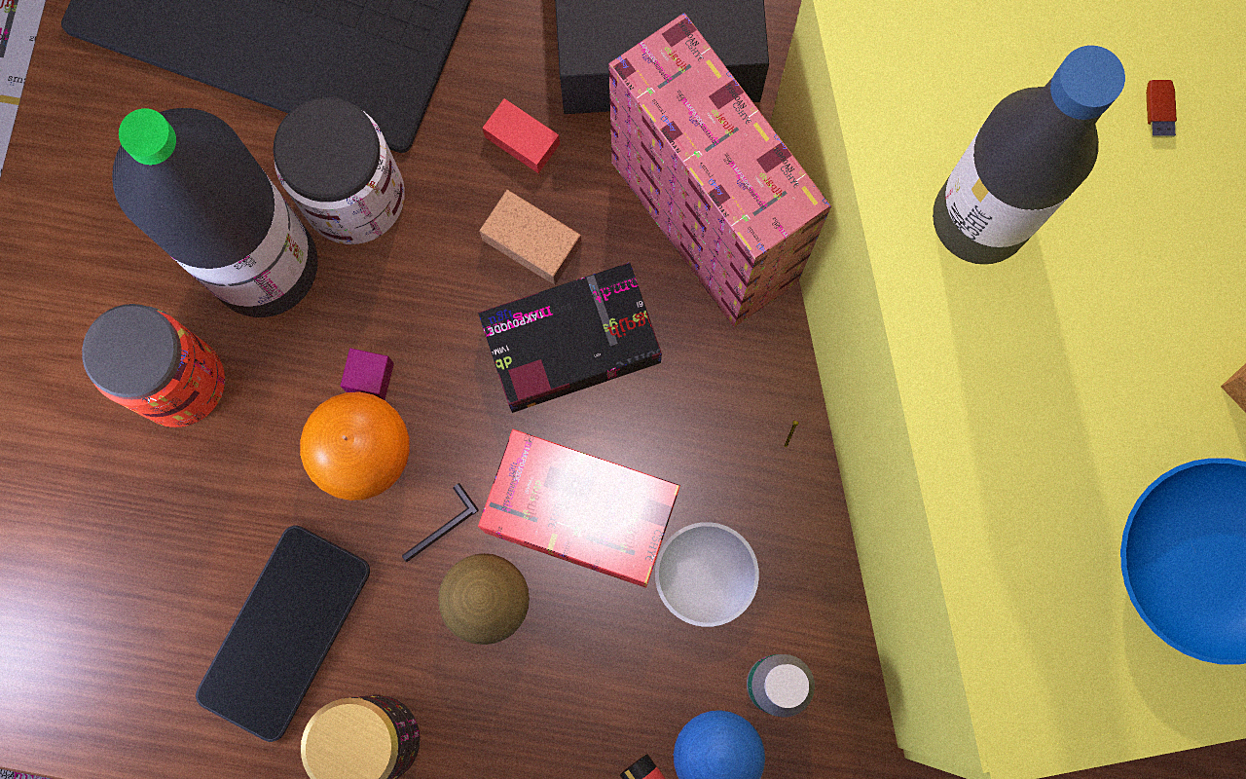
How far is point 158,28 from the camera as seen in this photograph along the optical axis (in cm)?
127.2

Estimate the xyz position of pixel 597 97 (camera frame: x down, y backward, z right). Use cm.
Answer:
(-22.8, -123.8, -2.0)

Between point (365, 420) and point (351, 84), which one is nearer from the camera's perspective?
point (365, 420)

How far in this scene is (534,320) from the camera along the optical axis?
1.200 meters

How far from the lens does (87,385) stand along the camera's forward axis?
1234mm

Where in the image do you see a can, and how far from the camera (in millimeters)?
(360,739), 1067 millimeters

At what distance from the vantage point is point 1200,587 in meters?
0.914

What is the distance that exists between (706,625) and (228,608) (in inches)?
14.31

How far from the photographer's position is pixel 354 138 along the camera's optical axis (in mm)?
1140

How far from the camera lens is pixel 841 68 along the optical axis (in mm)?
974

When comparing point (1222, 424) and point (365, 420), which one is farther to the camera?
point (365, 420)

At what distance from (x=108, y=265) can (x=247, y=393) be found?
154 mm

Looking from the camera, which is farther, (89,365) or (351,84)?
(351,84)

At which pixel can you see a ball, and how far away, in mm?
[483,599], 1138 mm

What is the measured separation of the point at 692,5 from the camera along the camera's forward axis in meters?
1.198

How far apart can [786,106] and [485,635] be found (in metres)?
0.443

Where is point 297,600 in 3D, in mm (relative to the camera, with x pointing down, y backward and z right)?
(159, -1197, -246)

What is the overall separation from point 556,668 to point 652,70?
452 mm

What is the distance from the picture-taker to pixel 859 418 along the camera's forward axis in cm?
109.2
